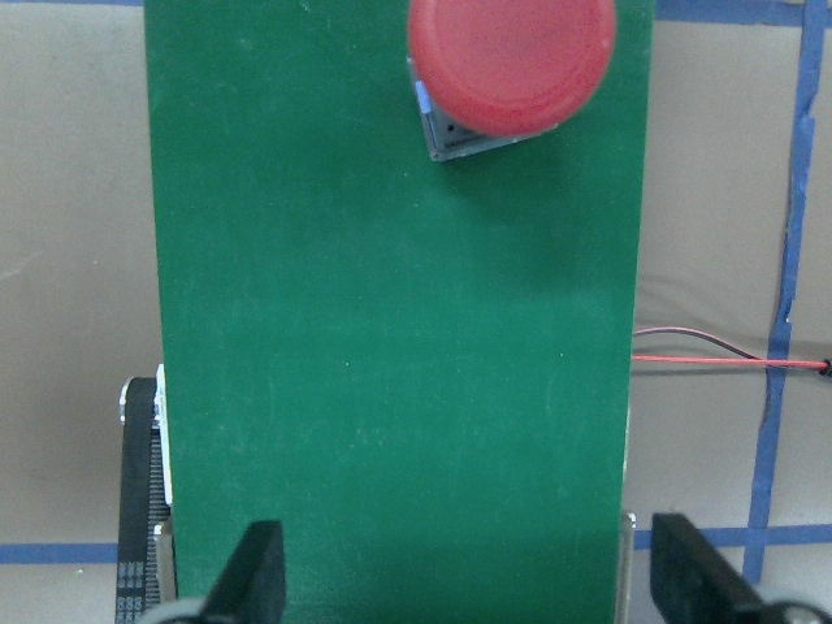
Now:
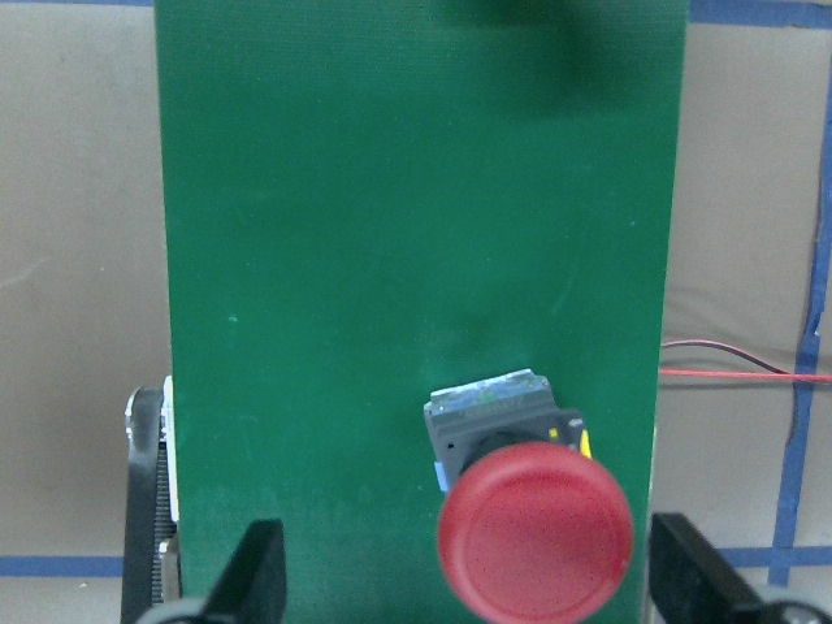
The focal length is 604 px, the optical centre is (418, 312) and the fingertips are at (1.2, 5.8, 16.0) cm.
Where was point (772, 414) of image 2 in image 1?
[745, 398]
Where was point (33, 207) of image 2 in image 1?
[26, 202]
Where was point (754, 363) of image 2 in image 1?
[727, 349]
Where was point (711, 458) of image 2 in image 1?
[686, 441]
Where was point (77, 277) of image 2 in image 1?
[70, 270]
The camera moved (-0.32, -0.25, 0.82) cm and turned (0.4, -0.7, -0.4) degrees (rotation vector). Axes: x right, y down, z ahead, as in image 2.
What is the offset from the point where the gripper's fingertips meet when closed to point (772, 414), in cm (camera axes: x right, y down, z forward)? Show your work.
Same point in image 1: (745, 398)
Lens distortion: small
Corrected for the turn = (745, 398) rotated by (-0.4, 0.7, 0.4) degrees = (754, 405)
Parallax in x = 754 - 772 = -18 px
Pixels from centre = 754 - 418 = 336 px
Depth = (focal length * move right - pixels from centre * move ahead) / parallax = (604 * (-0.32) - 336 * 0.82) / (-18) = (-193.28 - 275.52) / (-18) = -468.8 / (-18) = 26.0 cm
Right of the camera = (x - centre x) * depth / focal length = (772 - 418) * 26.0 / 604 = 15.2 cm
Down from the camera = (y - centre y) * depth / focal length = (414 - 312) * 26.0 / 604 = 4.4 cm
From the fingertips = (right, down, depth) - fingertips = (15.2, 4.4, 26.0) - (1.2, 5.8, 16.0) = (14.0, -1.4, 10.0) cm
Would closing now pinch that exact spot? no
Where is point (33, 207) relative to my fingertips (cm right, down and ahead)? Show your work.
Same point in image 1: (26, 202)
Lens distortion: small
Corrected for the turn = (26, 202) rotated by (-0.4, 0.7, 0.4) degrees = (38, 205)
Parallax in x = 38 - 33 = 5 px, too small to triangulate
Depth ≈ 24.1 cm
Right of the camera = (x - centre x) * depth / focal length = (33 - 418) * 24.1 / 604 = -15.4 cm
Down from the camera = (y - centre y) * depth / focal length = (207 - 312) * 24.1 / 604 = -4.2 cm
From the fingertips = (right, down, depth) - fingertips = (-15.4, -4.2, 24.1) - (1.2, 5.8, 16.0) = (-16.6, -10.0, 8.1) cm
Would closing now pinch that exact spot? no
